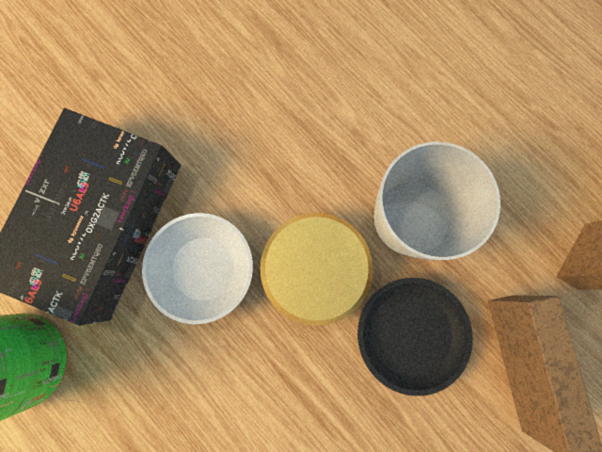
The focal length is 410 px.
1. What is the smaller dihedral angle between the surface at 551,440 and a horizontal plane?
90°
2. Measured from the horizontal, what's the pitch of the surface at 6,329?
90°
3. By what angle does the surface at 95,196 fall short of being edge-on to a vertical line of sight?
90°
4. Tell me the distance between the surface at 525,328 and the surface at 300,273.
162 mm
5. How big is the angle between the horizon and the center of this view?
81°
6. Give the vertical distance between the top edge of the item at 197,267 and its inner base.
19 mm
